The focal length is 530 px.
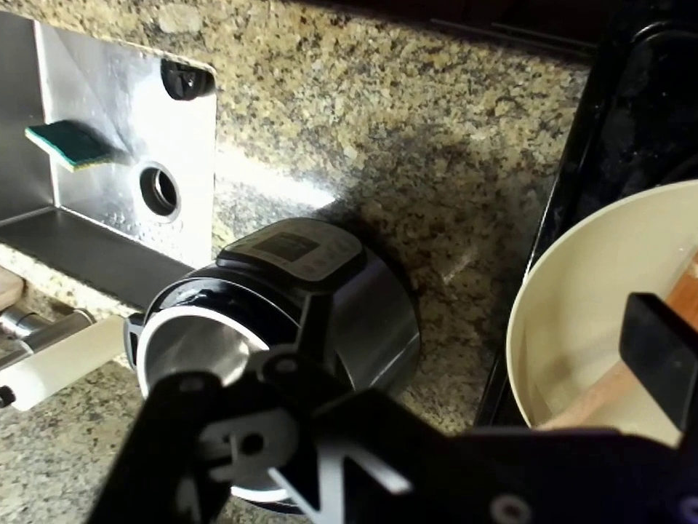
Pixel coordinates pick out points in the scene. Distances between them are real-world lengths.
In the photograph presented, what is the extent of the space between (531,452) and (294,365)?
2.02 inches

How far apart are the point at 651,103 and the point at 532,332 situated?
198mm

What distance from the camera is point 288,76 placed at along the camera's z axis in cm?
57.1

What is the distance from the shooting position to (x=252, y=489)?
506 mm

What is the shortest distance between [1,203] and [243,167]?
64.2 centimetres

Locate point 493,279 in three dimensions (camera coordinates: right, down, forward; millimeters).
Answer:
(148, 18, 537)

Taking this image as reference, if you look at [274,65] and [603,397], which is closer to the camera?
[603,397]

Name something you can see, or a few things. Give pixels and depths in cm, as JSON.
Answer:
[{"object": "sponge", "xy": [70, 144], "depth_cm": 97.3}, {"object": "pan", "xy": [569, 284], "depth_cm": 42.2}]

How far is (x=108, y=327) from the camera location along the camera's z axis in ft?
2.842

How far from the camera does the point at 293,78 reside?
22.43 inches

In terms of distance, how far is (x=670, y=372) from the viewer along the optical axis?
13.0 centimetres

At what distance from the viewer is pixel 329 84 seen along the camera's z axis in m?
0.551

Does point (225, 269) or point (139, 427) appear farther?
point (225, 269)

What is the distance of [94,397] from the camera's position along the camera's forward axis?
2.764 feet

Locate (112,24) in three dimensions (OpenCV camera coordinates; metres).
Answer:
(-0.285, -0.288, 0.667)

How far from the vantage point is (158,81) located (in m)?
0.866

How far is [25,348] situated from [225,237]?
37.4 centimetres

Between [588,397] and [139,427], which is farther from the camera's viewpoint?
[588,397]
